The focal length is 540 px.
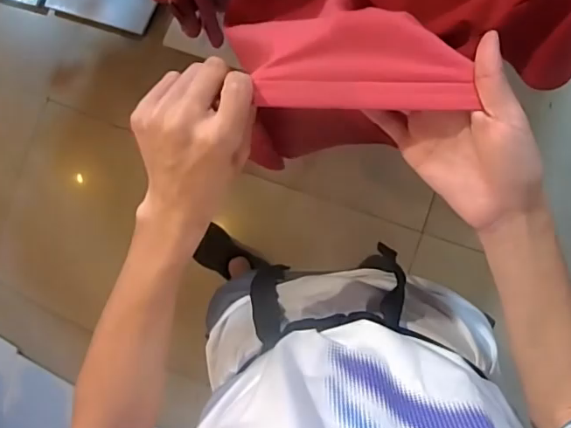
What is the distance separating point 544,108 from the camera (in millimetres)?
1504

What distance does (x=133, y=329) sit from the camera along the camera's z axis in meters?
0.389

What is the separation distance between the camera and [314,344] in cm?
44.4

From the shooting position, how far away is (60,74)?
169.4cm

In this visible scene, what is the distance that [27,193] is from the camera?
1.635 meters

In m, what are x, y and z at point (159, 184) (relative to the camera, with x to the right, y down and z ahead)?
(-0.085, -0.019, 0.359)

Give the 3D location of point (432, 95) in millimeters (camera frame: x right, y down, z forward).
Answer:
(90, -72, 316)

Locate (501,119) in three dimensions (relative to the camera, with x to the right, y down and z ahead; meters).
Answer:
(0.130, -0.055, 0.301)

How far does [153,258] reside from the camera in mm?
377

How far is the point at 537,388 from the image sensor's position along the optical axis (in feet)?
1.263

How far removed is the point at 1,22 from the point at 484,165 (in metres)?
2.009

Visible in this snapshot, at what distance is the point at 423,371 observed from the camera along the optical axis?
1.312 ft

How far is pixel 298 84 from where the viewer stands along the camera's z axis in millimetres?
328
